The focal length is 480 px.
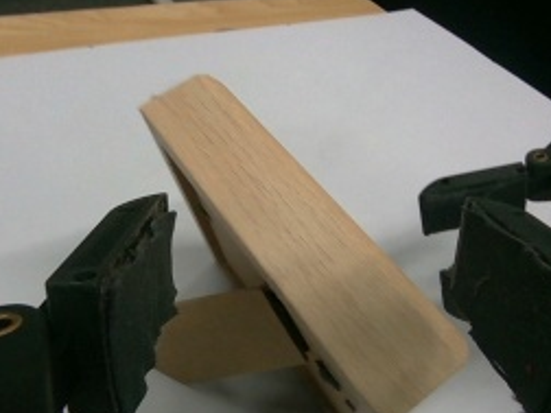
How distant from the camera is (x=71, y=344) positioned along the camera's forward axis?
0.223 feet

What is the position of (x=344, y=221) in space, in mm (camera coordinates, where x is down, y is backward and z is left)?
(4, -131, -19)

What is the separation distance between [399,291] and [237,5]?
1.608 ft

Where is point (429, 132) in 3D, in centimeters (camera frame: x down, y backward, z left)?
(-6.3, -40.3, -13.0)

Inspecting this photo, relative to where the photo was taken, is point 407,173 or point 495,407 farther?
point 407,173

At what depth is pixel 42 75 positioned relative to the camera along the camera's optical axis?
1.104 feet

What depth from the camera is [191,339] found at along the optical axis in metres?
0.185

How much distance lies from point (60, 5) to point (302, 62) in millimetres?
1544

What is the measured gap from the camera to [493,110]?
460 millimetres

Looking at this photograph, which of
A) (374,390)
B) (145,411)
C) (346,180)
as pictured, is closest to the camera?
(374,390)

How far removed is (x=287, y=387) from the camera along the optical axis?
0.217 meters

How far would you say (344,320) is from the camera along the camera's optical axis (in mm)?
116

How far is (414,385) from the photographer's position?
10.8 cm

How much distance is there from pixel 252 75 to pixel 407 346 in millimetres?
326

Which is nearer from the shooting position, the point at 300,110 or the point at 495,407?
the point at 495,407

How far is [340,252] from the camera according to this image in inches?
4.96

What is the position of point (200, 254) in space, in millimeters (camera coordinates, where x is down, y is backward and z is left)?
(26, -260, 41)

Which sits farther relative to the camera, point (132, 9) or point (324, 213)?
point (132, 9)

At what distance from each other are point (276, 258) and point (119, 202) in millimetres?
172

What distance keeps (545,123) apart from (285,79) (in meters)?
0.263

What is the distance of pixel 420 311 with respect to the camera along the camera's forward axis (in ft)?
0.384

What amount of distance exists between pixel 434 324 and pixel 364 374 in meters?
0.021

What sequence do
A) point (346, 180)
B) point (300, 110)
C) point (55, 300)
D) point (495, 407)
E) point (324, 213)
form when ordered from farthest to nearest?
point (300, 110)
point (346, 180)
point (495, 407)
point (324, 213)
point (55, 300)
